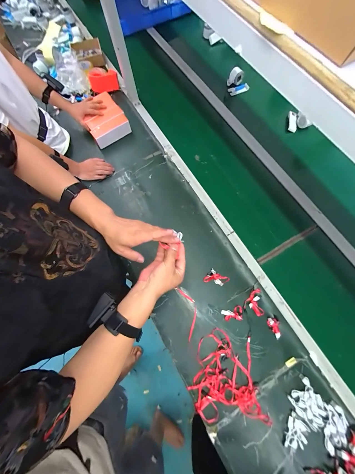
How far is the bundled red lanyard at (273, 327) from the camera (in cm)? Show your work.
Edge pixels: (268, 317), (279, 338)
Real size ≈ 8.2 cm
Size in the image = √((279 - 268)² + (338 - 317)²) = 24 px
Focal length ≈ 180 px
Distance = focal length · real size / size in the image = 180 · 8.2 / 24 = 61.5 cm
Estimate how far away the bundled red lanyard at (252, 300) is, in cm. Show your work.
Edge pixels: (257, 288), (257, 316)
Real size ≈ 10.1 cm
Size in the image = 316 - 288 = 28 px
Distance = focal length · real size / size in the image = 180 · 10.1 / 28 = 64.9 cm
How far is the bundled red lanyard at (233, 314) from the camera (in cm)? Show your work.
Edge pixels: (221, 312), (242, 312)
Real size ≈ 7.7 cm
Size in the image = 242 - 221 = 21 px
Distance = focal length · real size / size in the image = 180 · 7.7 / 21 = 66.0 cm
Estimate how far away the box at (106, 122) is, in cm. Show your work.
Edge pixels: (94, 96), (120, 139)
Real size ≈ 24.1 cm
Size in the image = √((120 - 94)² + (139 - 96)²) = 50 px
Distance = focal length · real size / size in the image = 180 · 24.1 / 50 = 86.8 cm
